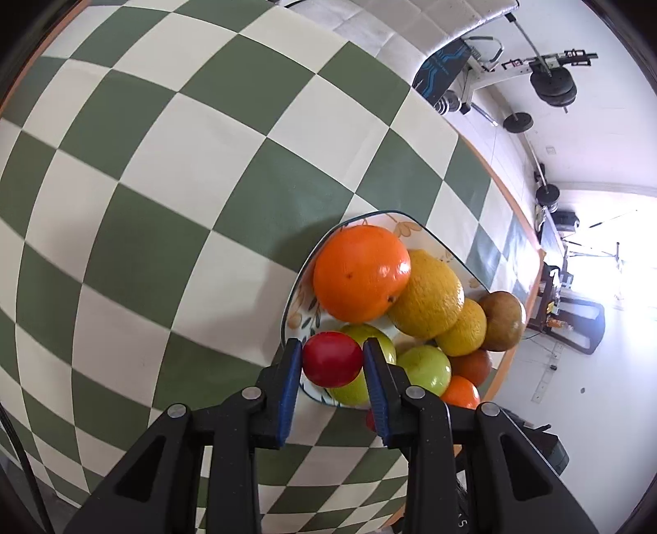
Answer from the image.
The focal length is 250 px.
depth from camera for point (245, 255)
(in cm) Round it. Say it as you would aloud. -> sixteen centimetres
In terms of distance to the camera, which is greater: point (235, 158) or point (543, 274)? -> point (543, 274)
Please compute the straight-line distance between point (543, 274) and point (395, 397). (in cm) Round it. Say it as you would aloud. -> two hundred twelve centimetres
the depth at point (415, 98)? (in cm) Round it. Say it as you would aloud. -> twenty centimetres
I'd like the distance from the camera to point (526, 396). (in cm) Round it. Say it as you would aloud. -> one hundred forty-eight centimetres
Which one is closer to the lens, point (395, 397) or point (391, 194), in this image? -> point (395, 397)
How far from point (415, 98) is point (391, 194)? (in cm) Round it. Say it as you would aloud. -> twelve centimetres
